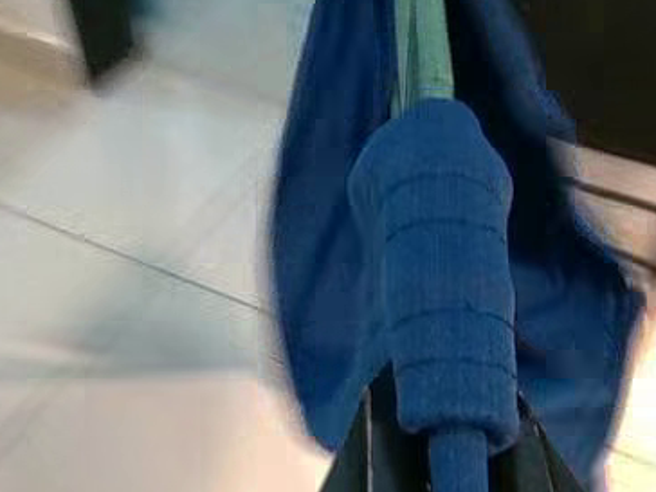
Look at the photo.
The image puts the spot at <354, 80> at a depth of 0.156 m.
The z-distance from the camera to the spot at <462, 447> is 0.075 m.
From where the picture was taken, the spot at <368, 17> is about 0.152 m away.
The straight-line distance between the spot at <361, 76> and the spot at <368, 17> is 0.012 m.
